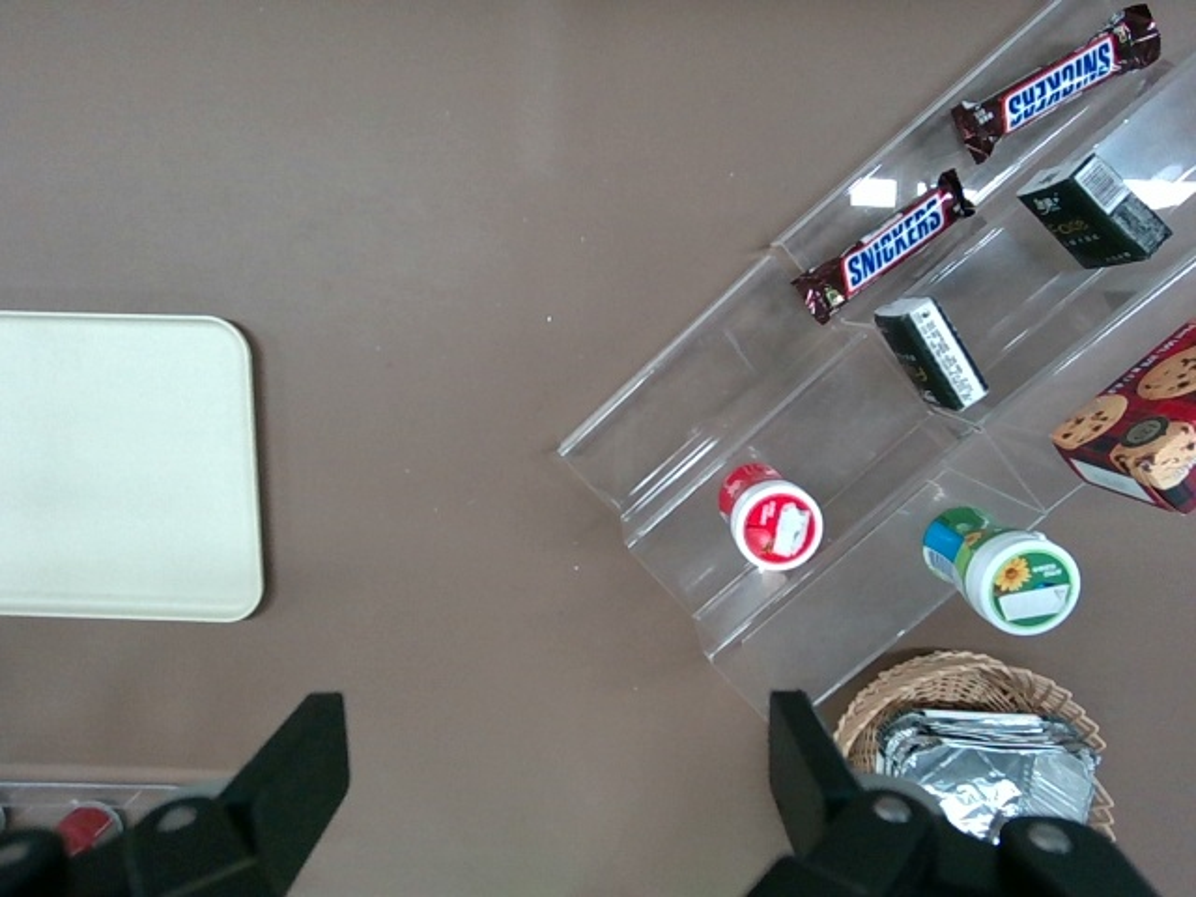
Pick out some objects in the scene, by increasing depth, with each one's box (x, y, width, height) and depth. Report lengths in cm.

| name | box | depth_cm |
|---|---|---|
| green white round container | [923, 506, 157, 129] | 37.4 |
| red white round container | [719, 463, 105, 107] | 41.1 |
| black white small box | [875, 297, 114, 114] | 43.4 |
| chocolate candy bar | [792, 170, 182, 153] | 51.9 |
| wicker basket | [835, 652, 279, 189] | 61.9 |

